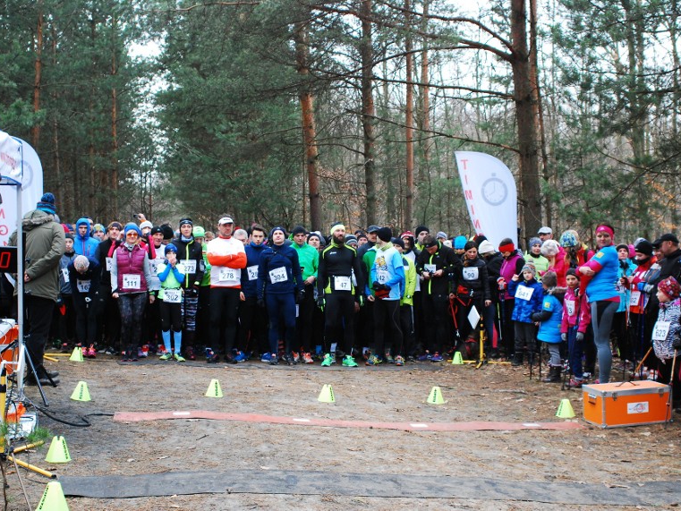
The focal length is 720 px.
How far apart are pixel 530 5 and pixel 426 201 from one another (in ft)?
43.1

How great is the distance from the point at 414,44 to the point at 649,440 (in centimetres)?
1062

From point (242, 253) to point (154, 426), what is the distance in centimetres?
459

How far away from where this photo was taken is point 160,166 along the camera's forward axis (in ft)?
93.0

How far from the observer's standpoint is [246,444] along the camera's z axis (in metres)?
6.71

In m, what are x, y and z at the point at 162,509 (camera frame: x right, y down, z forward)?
(-1.22, 1.75, 4.93)

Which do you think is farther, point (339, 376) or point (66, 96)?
point (66, 96)

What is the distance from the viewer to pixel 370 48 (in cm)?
1586

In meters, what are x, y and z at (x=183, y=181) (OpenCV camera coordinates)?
(-6.18, -2.92, 28.18)

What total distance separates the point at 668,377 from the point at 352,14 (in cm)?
935

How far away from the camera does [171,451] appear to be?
6431 mm

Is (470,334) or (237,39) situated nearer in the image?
(470,334)

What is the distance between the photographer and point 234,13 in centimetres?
1698

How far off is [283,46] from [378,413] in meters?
11.2

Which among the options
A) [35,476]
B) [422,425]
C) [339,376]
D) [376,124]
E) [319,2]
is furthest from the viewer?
[376,124]

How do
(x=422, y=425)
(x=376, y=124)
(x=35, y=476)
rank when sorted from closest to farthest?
(x=35, y=476)
(x=422, y=425)
(x=376, y=124)

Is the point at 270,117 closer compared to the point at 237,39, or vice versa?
the point at 237,39

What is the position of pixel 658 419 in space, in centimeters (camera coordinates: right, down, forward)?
(359, 185, 809)

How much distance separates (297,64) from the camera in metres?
16.8

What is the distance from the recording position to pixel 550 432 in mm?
7800

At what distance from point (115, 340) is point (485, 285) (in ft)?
21.4

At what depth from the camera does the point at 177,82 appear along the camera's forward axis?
83.7 feet

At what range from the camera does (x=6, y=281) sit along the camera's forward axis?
29.8 ft
